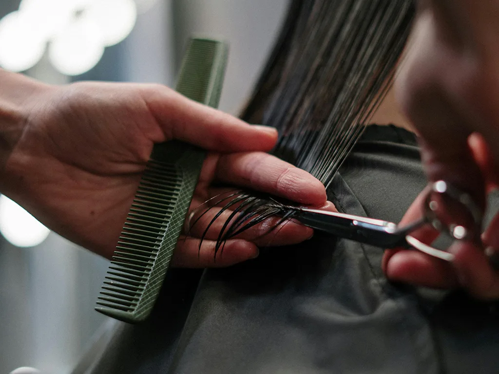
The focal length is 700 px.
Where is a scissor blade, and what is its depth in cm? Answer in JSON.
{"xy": [353, 228], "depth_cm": 37.8}
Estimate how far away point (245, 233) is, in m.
0.425
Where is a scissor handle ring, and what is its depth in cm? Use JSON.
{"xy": [459, 198], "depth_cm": 34.7}
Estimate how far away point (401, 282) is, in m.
0.375
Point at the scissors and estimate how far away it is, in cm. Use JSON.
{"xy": [402, 234], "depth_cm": 36.3}
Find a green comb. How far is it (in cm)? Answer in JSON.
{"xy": [161, 198], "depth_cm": 46.3}
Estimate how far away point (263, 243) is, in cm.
41.9
